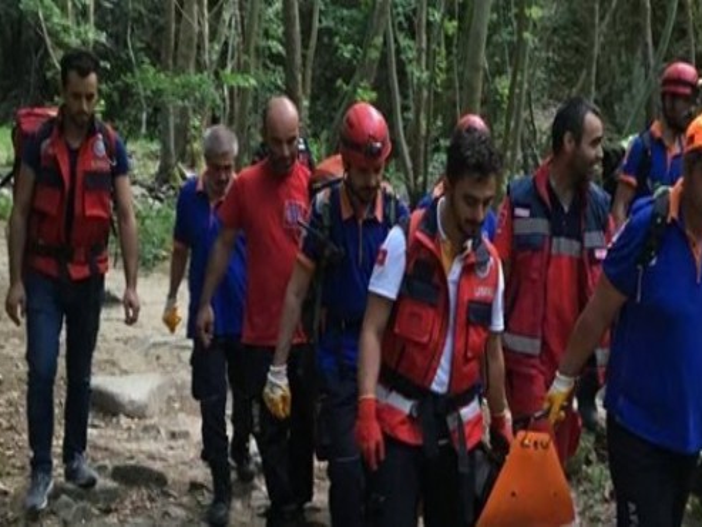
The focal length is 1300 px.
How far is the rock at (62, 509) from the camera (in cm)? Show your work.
Endpoints: (52, 502), (73, 522)
Real size ≈ 14.7 cm
Size in the image = √((73 − 52)² + (522 − 502)²) = 29 px
Distance from the camera = focal length × real size / size in the image = 1300 × 14.7 / 29 = 659.0 cm
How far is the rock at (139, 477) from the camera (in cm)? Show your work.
Endpoints: (110, 473), (167, 477)
Real size ≈ 32.7 cm
Size in the image = √((167 − 110)² + (477 − 473)²) = 57 px
Distance from the camera = focal length × real size / size in the image = 1300 × 32.7 / 57 = 745.8 cm
